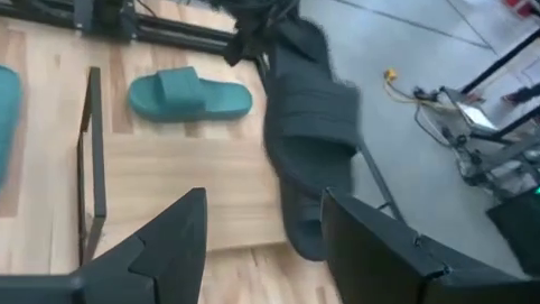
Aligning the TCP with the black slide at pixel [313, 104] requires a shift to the right.
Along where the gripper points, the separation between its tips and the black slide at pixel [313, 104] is 10.5 in.
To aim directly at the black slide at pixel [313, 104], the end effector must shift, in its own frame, down.
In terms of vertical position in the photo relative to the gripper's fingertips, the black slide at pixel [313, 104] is further up.
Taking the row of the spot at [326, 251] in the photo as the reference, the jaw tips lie above it.
